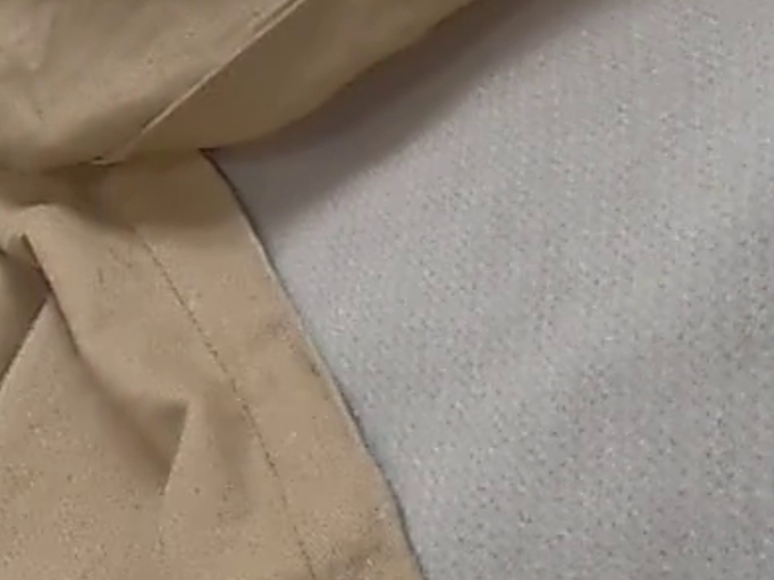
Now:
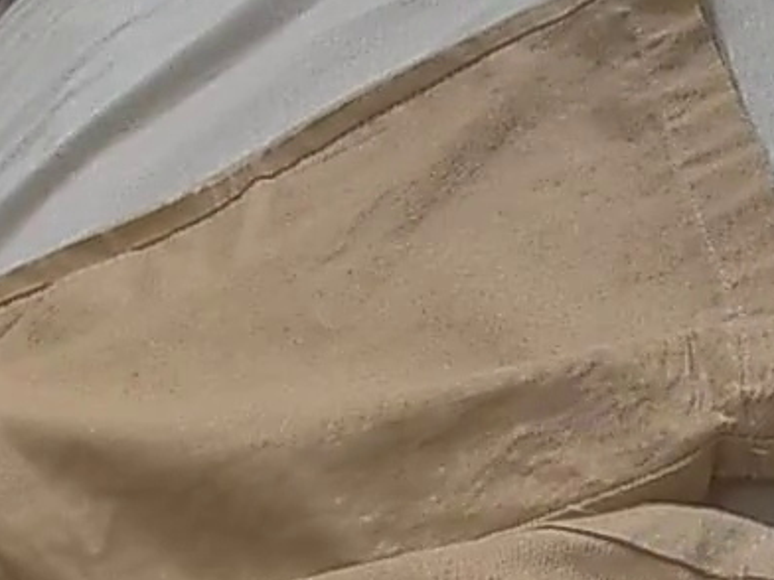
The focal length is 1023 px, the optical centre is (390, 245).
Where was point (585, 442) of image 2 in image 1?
out of view
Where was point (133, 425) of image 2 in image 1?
out of view
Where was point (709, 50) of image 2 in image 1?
out of view
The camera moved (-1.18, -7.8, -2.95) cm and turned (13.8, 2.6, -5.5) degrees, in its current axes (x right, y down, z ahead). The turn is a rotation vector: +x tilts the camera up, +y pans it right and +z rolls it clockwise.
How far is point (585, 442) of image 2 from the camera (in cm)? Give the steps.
Match in image 1: out of view, so can't triangulate
Depth ≈ 19.7 cm
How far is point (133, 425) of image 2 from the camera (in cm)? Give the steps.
Match in image 1: out of view, so can't triangulate
Depth ≈ 26.4 cm
